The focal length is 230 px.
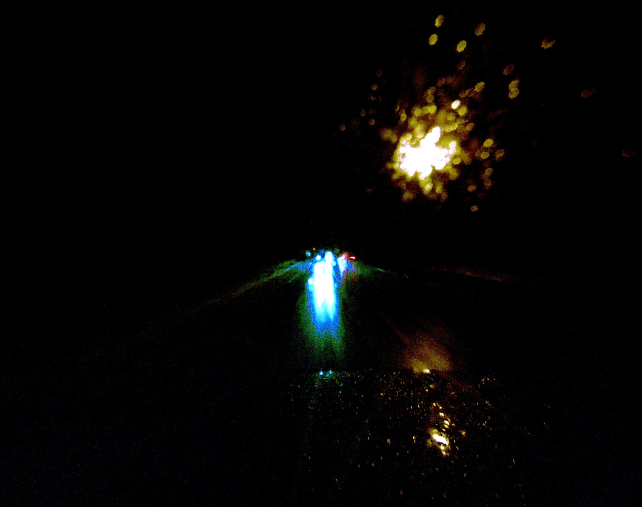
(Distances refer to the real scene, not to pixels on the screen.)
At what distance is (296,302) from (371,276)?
25.1ft

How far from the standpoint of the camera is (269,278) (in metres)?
14.5

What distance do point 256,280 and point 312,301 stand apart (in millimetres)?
5829

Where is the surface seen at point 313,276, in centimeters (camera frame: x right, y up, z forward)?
(-63, -149, 1639)

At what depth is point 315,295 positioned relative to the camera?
29.9 ft

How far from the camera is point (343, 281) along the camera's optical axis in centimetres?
1295

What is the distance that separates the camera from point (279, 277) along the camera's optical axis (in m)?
15.7

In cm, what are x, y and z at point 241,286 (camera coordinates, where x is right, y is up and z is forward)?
(-383, -145, 1073)

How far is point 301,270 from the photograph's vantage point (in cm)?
2040

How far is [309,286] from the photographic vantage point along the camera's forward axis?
11.4 meters

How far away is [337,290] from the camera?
993 cm

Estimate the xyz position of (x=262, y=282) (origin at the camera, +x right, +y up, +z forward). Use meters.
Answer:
(-3.32, -1.45, 12.47)

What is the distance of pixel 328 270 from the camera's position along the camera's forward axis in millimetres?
20593

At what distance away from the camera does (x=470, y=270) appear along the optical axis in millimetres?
14306
